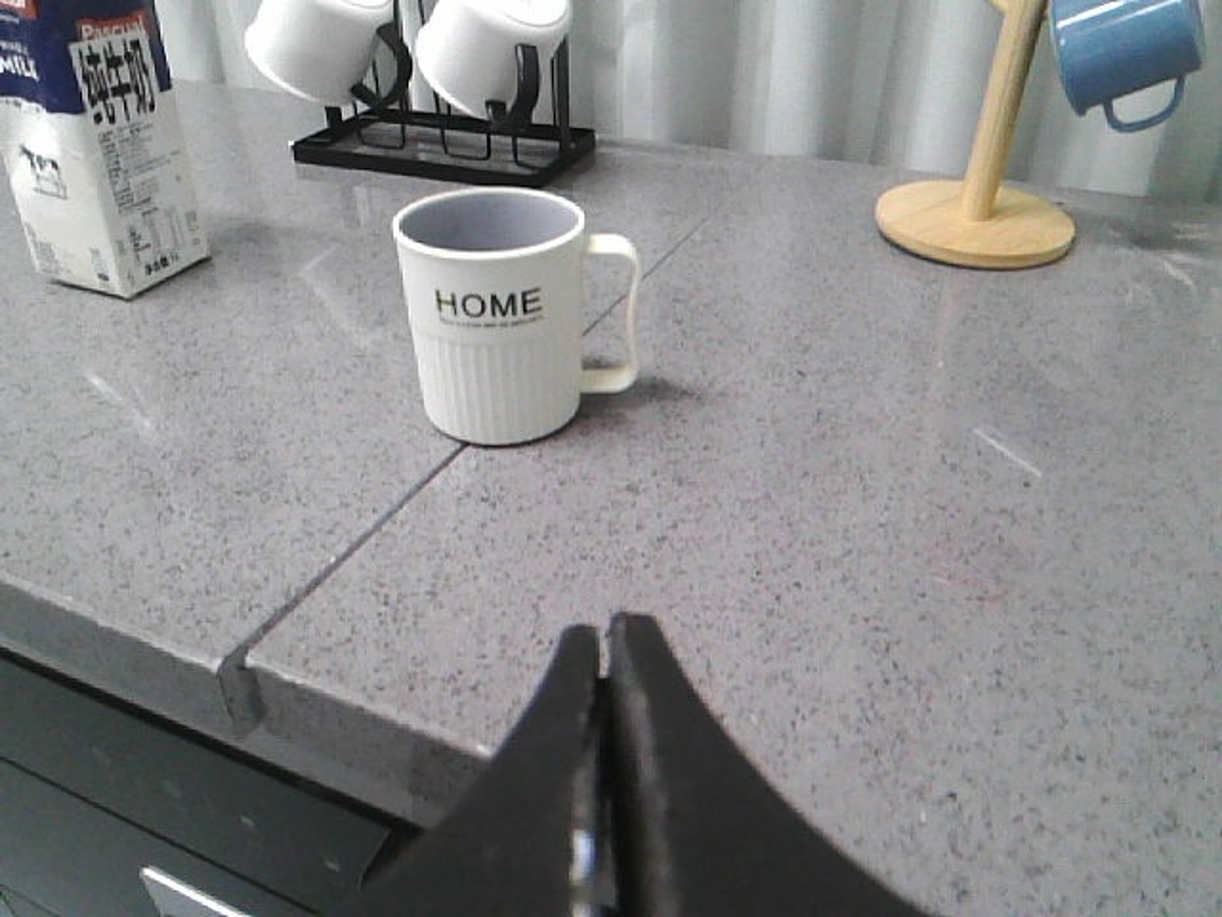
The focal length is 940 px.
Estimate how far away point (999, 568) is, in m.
0.361
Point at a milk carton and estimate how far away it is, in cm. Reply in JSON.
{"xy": [90, 132], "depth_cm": 51.1}
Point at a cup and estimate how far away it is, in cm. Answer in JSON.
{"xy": [489, 256], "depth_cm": 37.3}
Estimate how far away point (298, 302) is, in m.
0.558
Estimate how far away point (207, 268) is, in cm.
59.9
